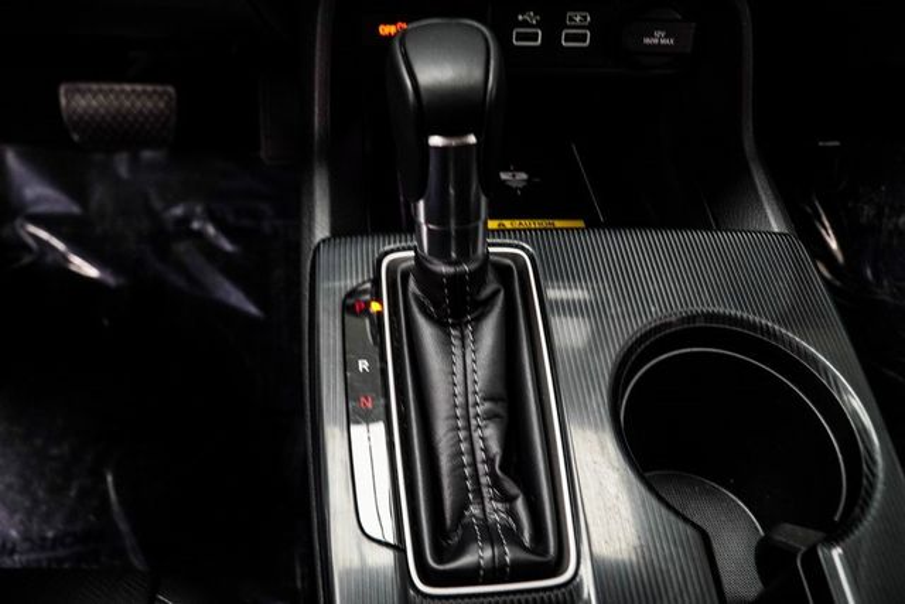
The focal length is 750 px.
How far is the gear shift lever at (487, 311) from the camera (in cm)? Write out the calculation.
Edge pixels: (408, 24), (498, 591)
Real size ~ 21.4 cm
Apparent size = sqrt((498 - 408)**2 + (591 - 24)**2) = 574 px
Depth = focal length * real size / apparent size = 750 * 21.4 / 574 = 28.0 cm
